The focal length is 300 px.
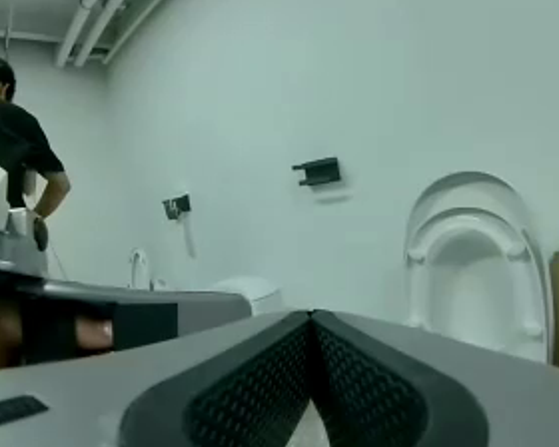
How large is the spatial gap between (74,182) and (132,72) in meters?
1.022

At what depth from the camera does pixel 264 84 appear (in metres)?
1.309

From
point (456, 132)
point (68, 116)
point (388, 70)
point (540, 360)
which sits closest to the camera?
point (540, 360)

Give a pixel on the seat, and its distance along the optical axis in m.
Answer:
(482,256), 0.662 m

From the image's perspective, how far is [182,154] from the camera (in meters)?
1.853

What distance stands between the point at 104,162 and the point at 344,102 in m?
2.286

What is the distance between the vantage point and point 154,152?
2.077 metres

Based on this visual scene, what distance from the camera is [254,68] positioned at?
52.17 inches

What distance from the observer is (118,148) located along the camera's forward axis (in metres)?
2.505

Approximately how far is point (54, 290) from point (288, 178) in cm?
126.9

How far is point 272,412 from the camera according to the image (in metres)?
0.093

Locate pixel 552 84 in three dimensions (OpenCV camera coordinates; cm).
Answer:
(79.6, -37.6, 60.9)

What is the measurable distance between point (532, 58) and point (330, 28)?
756 millimetres

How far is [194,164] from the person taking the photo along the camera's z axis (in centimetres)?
178.4

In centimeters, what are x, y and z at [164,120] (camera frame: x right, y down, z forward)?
(-79.6, -67.5, 192.7)

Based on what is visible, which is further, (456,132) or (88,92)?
(88,92)

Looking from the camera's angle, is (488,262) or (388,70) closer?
(488,262)

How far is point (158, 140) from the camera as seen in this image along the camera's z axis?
2019 millimetres
